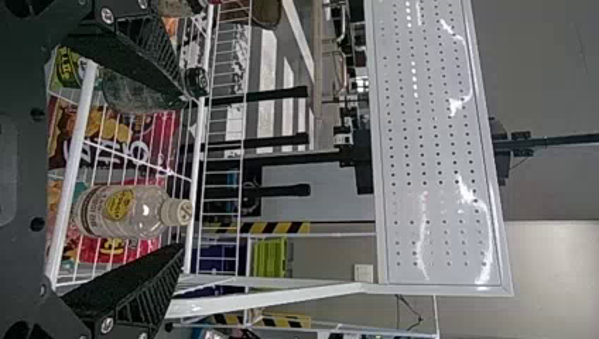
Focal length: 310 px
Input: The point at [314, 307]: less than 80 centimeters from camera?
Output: no
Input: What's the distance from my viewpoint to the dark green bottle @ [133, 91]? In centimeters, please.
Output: 38.5 centimeters
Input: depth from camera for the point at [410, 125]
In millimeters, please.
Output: 534 millimeters
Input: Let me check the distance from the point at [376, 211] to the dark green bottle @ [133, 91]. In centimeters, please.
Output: 39.7 centimeters
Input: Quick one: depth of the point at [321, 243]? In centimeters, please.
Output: 216.9 centimeters
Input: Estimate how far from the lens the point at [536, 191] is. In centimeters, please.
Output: 225.1 centimeters
